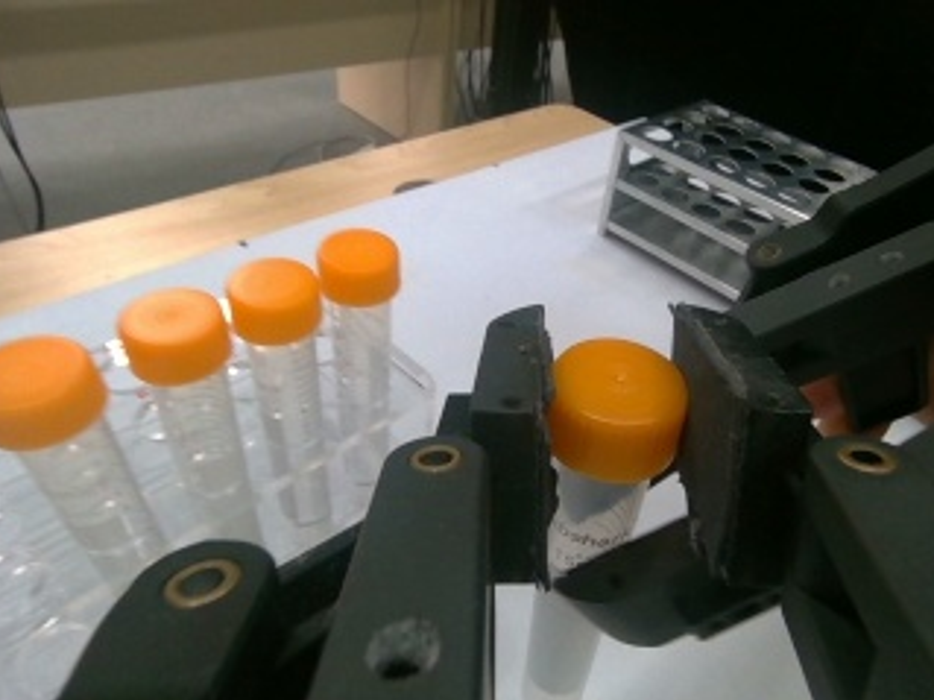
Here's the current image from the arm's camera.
I'd like to know the width of the orange cap seen at (619, 402). Tell me briefly. Answer: 0.8 inches or so.
Could you estimate how far the orange cap seen at (619, 402) is from the camera? Tell me briefly. Answer: About 3.8 inches from the camera.
